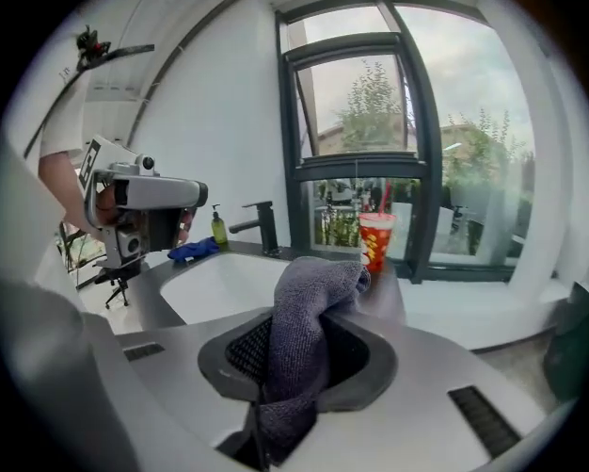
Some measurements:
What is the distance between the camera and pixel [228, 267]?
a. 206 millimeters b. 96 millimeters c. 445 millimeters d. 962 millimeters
c
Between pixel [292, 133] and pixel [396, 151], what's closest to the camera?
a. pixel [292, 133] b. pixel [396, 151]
b
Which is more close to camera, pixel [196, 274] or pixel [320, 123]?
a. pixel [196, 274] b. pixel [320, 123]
a
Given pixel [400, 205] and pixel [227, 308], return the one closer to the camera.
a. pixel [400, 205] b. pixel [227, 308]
b
